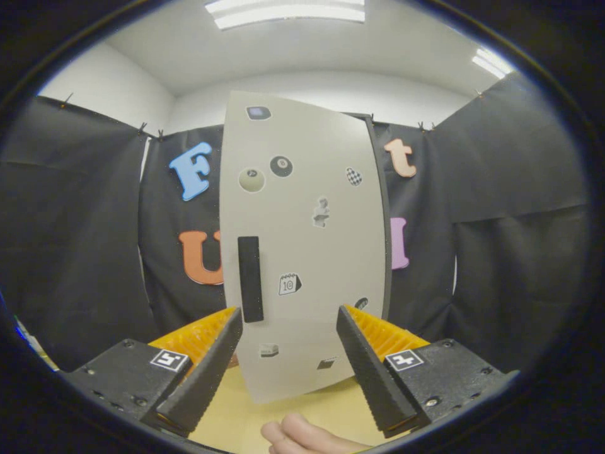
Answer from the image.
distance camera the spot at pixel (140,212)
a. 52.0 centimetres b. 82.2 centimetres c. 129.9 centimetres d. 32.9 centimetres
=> b.
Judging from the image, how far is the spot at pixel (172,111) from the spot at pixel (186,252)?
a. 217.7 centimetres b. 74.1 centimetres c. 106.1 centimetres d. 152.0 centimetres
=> d.
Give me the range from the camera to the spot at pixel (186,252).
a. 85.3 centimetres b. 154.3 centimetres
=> a.
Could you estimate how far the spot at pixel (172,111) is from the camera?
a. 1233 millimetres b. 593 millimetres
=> a.
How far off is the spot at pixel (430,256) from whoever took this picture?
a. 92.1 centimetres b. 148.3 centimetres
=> a.
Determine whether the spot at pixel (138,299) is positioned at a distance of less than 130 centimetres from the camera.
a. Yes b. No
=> a.
